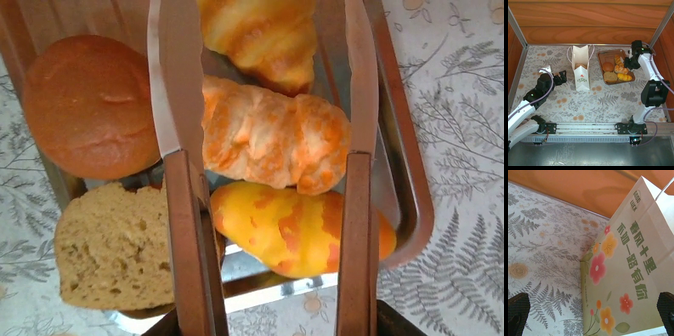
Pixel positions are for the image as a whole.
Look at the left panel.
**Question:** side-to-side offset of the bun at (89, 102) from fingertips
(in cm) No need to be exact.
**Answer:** 11 to the left

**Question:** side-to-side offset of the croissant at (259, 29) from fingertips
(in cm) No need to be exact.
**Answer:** 1 to the left

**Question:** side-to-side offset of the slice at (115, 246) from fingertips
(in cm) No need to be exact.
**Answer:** 11 to the left

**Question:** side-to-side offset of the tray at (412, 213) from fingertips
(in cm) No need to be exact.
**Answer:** 10 to the right

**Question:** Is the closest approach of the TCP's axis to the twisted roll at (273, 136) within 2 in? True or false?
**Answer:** True

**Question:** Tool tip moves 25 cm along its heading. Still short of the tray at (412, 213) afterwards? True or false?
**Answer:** False

